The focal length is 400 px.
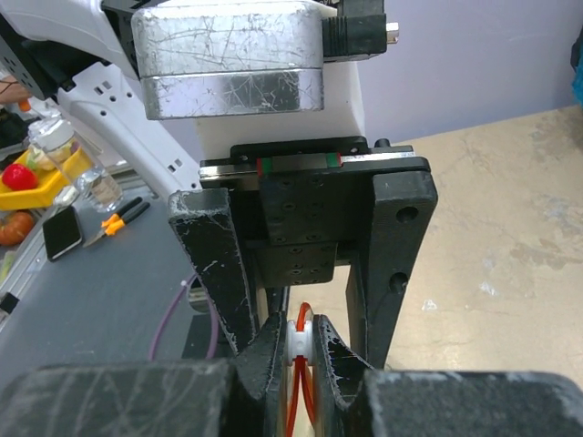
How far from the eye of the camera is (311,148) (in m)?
0.142

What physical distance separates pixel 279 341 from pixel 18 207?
120.0 cm

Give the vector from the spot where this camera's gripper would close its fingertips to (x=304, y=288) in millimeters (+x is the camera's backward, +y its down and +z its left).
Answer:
(-396, 58, -15)

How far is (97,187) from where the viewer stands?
31.77 inches

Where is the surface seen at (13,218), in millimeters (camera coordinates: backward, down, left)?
(-2523, -2, 1739)

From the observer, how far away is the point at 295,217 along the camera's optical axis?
0.498ft

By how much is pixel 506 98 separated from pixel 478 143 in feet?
0.318

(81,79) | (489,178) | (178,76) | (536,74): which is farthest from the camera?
(536,74)

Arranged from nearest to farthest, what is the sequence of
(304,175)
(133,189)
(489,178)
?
(304,175) < (489,178) < (133,189)

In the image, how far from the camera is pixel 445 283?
0.473 m

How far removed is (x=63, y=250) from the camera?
77.5cm

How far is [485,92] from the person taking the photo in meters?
0.640

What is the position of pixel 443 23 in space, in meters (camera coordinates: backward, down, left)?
(-0.575, -0.289, -0.225)

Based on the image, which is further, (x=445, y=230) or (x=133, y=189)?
(x=133, y=189)

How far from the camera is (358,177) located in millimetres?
135

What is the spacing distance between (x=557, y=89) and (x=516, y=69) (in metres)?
0.080

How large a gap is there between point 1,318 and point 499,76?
3.076 ft

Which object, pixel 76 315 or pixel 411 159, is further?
pixel 76 315

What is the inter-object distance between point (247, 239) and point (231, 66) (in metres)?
0.094

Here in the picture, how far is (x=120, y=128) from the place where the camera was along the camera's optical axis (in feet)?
1.372

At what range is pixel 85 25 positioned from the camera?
0.281 meters

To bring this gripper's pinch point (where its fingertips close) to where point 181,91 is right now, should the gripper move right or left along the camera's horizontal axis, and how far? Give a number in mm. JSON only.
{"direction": "left", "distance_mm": 27}

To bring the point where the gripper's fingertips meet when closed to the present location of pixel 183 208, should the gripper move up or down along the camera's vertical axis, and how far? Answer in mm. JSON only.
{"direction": "up", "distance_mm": 41}

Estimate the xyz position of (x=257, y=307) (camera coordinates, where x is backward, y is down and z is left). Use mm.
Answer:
(-159, 36, 14)

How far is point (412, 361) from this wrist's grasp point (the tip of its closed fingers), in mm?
326

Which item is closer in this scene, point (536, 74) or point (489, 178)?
point (489, 178)

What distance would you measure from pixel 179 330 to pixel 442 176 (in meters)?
0.449
